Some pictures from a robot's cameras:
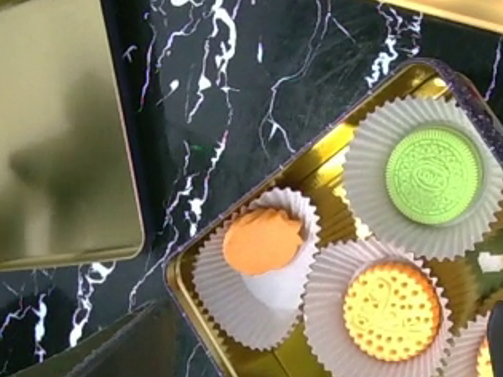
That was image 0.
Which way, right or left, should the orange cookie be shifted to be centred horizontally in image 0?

left

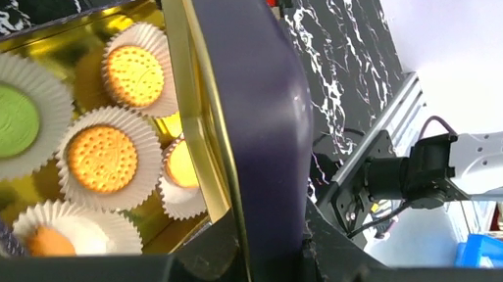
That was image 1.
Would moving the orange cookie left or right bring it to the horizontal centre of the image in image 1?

right

